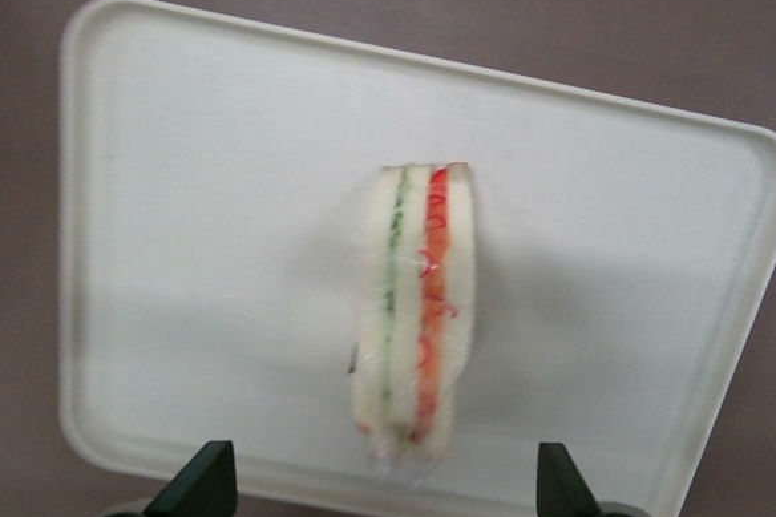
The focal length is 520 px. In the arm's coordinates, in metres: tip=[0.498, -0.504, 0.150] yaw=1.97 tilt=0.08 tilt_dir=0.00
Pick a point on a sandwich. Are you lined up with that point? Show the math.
Sandwich: at (413, 311)
Spot straight below the gripper: (401, 386)
Error right in the picture ≈ 0.005 m
Error up in the picture ≈ 0.026 m
Picture right, in the arm's axes = (cos(yaw), sin(yaw)) = (cos(1.97), sin(1.97)) = (-0.389, 0.921)
Picture up, in the arm's axes = (-sin(yaw), cos(yaw)) = (-0.921, -0.389)
Move = error right × picture right + error up × picture up = 0.005 × (-0.389, 0.921) + 0.026 × (-0.921, -0.389) = (-0.026, -0.006) m
New position = tip + move = (0.498, -0.504) + (-0.026, -0.006) = (0.472, -0.510) m
Length of the move = √((-0.026)² + (-0.006)²) = 0.027 m
Lined up (within 0.02 m)? 0.027 ≥ 0.02, so no
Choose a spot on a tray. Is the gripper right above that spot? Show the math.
Tray: at (199, 223)
Spot straight below the gripper: (401, 386)
Error right in the picture ≈ -0.117 m
Error up in the picture ≈ 0.057 m
Picture right, in the arm's axes = (cos(yaw), sin(yaw)) = (cos(1.97), sin(1.97)) = (-0.389, 0.921)
Picture up, in the arm's axes = (-sin(yaw), cos(yaw)) = (-0.921, -0.389)
Move = error right × picture right + error up × picture up = -0.117 × (-0.389, 0.921) + 0.057 × (-0.921, -0.389) = (-0.007, -0.130) m
New position = tip + move = (0.498, -0.504) + (-0.007, -0.130) = (0.491, -0.634) m
Length of the move = √((-0.007)² + (-0.130)²) = 0.130 m
Lined up (within 0.02 m)? 0.130 ≥ 0.02, so no
